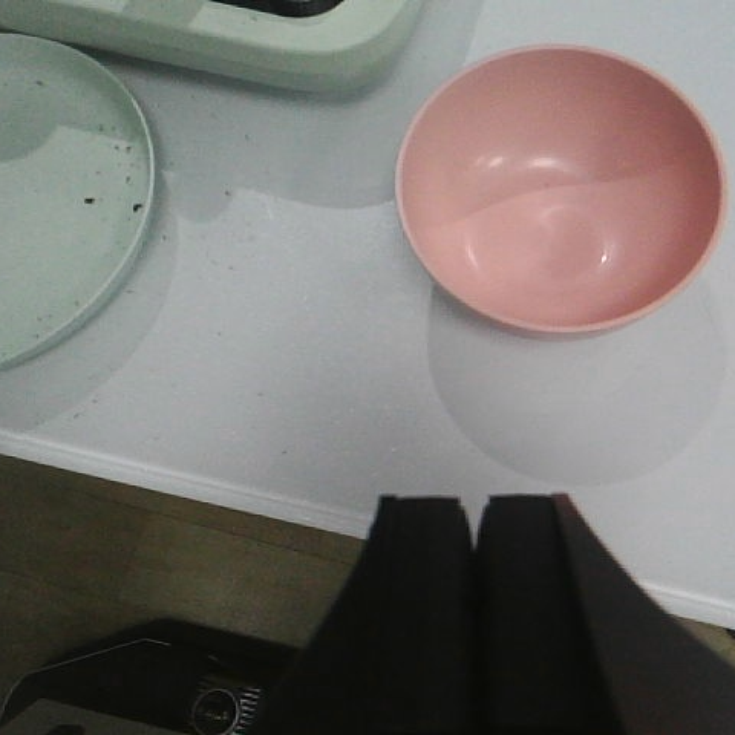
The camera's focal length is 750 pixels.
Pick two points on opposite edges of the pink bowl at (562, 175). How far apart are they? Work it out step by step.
Actual span ~ 13.5 cm
Edge pixels: (397, 189), (723, 189)
Apparent span = 723 - 397 = 326 px
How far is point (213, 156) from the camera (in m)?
0.385
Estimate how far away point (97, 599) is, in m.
1.089
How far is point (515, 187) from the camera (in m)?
0.355
